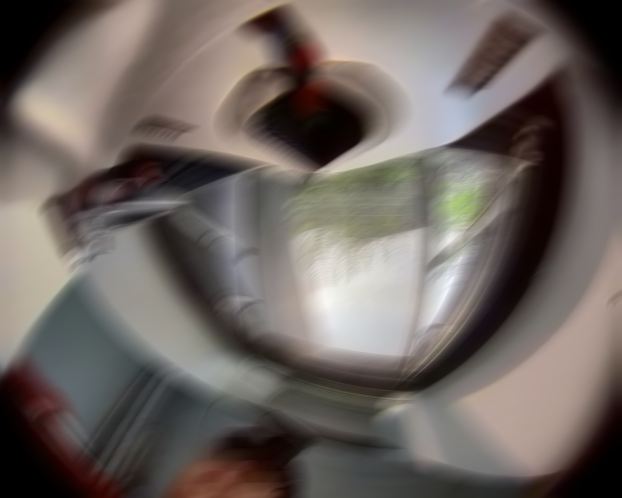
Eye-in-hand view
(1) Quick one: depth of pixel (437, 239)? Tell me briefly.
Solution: Looking through the camera, pixel (437, 239) is about 35.2 centimetres away.
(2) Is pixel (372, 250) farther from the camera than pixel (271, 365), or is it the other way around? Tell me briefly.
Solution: Seen from the camera, of pixel (372, 250) and pixel (271, 365) the further one is pixel (271, 365).
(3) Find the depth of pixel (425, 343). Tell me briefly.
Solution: Pixel (425, 343) sits 35.3 centimetres from the camera.
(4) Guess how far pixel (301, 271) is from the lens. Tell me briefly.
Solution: Looking through the camera, pixel (301, 271) is about 55.8 centimetres away.
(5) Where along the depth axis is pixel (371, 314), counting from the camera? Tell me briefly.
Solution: The camera is separated from pixel (371, 314) by 47.5 centimetres.
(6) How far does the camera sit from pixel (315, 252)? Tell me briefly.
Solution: The range from the camera to pixel (315, 252) is 53.2 centimetres.
